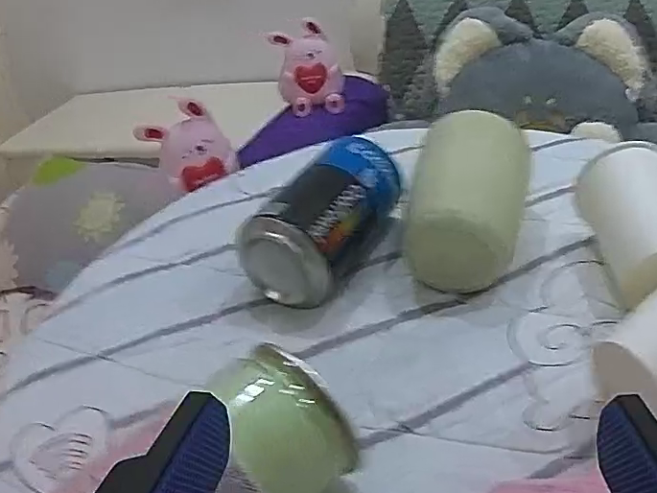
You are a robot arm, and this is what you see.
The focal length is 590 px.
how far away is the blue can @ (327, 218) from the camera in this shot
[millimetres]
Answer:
327 millimetres
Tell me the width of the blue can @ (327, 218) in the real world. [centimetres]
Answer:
6.2 centimetres
